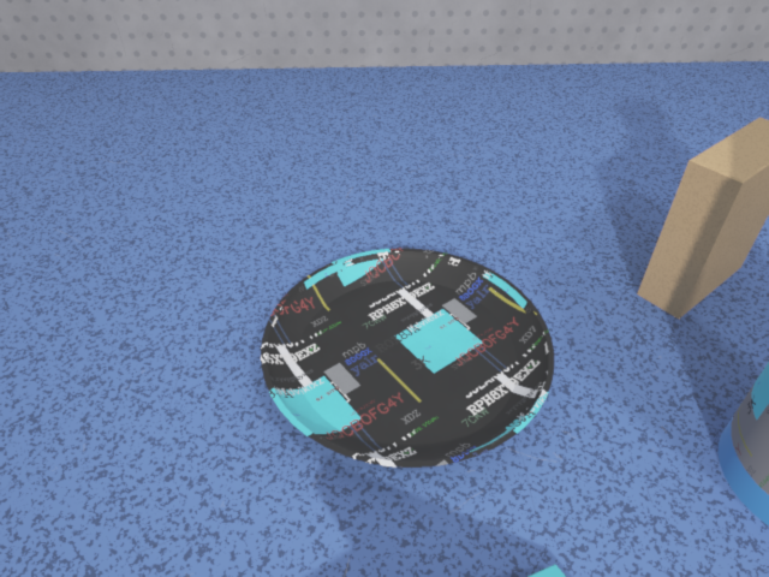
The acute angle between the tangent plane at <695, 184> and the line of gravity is 0 degrees.
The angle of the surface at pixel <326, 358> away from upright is 90 degrees.
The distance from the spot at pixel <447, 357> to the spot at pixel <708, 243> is 14.2cm.
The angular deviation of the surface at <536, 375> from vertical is 50 degrees.
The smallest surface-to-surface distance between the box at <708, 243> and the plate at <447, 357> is 7.0cm.
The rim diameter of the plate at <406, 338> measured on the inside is 14.0cm.
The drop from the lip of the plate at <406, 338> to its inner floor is 1.1cm.
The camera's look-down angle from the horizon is 42 degrees.
